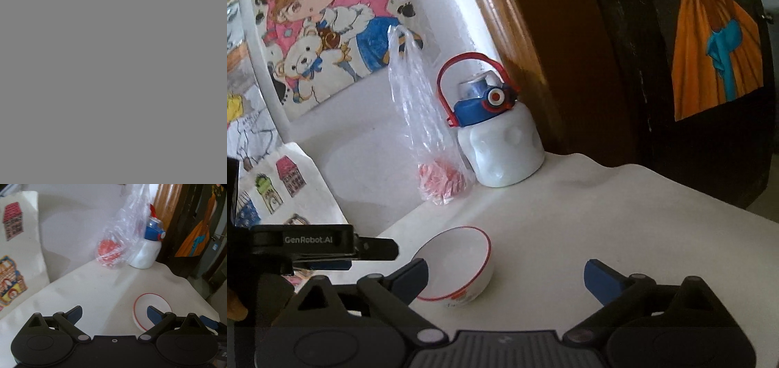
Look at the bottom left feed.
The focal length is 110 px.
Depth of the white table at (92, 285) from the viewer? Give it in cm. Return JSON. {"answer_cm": 25.3}
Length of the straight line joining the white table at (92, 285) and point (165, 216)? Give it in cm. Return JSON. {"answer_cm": 32.9}
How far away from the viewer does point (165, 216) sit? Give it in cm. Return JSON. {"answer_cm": 28.1}
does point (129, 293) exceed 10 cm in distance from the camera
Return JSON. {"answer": true}
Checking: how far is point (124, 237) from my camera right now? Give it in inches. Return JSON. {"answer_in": 9.0}
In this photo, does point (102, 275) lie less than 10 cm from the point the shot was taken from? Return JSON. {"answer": false}
